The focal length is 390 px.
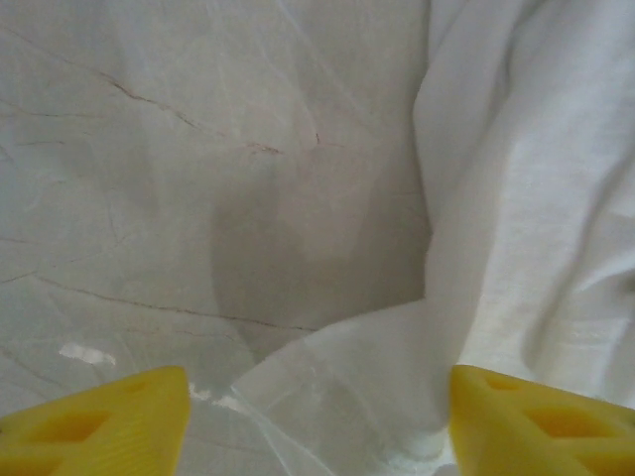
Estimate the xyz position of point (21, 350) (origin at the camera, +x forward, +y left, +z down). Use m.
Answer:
(0.099, 0.074, 0.028)

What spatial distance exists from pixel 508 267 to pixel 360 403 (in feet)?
0.161

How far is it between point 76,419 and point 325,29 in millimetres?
107

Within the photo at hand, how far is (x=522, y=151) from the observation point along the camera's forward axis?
0.086m

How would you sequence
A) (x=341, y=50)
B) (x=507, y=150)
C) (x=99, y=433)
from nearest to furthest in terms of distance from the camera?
(x=99, y=433) → (x=507, y=150) → (x=341, y=50)

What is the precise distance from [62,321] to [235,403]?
5.1 cm

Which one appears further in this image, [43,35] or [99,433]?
[43,35]

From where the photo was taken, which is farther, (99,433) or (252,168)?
(252,168)

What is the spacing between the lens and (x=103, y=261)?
0.100 meters

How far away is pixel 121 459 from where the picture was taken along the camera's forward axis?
0.064 meters

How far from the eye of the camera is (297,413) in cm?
10.0

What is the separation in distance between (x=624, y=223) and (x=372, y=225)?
0.200ft

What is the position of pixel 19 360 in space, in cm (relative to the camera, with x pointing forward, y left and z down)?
(9.9, 7.5, 3.1)

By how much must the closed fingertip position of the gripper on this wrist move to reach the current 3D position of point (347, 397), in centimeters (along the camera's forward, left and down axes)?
(0.6, -0.8, 0.5)

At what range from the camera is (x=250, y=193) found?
106 mm

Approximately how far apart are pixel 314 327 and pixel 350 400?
0.024 metres

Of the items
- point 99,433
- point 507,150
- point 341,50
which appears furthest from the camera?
point 341,50

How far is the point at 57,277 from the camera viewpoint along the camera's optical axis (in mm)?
98

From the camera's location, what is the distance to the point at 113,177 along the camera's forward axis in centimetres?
9.9

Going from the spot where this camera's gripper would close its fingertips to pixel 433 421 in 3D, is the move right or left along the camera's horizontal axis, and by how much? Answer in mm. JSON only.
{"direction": "right", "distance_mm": 27}

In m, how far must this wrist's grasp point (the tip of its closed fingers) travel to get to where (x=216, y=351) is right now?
0.032

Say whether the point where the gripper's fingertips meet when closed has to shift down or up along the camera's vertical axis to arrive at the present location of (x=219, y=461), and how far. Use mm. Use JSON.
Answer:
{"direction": "down", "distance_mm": 30}

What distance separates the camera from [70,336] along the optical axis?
0.101 meters

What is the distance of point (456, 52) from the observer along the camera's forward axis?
0.351 feet

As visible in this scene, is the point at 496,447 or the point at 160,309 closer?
the point at 496,447

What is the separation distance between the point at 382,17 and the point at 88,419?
11.9cm

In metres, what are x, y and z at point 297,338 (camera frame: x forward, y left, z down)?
(0.114, 0.004, 0.029)
